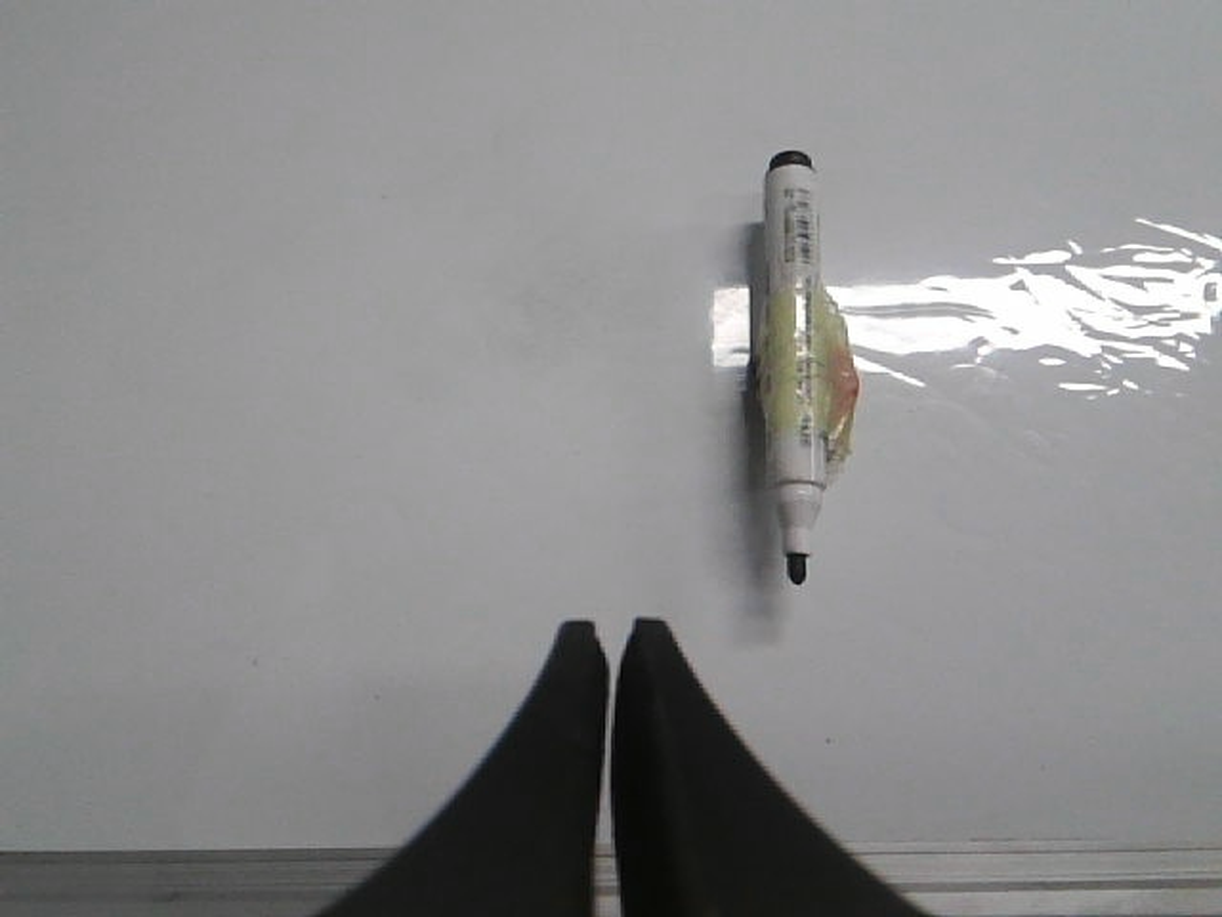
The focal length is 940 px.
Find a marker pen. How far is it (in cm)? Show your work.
Location: (802, 365)
Endpoints: (751, 375), (852, 358)
Size in the image = √((852 - 751)² + (375 - 358)²) = 102 px
Actual size ≈ 2.9 cm
Distance = focal length × actual size / size in the image = 940 × 2.9 / 102 = 26.7 cm
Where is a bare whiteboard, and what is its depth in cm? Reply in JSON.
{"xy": [289, 383], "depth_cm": 29.7}
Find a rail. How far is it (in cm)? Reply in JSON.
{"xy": [193, 877], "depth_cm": 24.8}
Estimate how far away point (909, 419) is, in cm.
28.1
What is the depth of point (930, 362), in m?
0.288
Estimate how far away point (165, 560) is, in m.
0.278
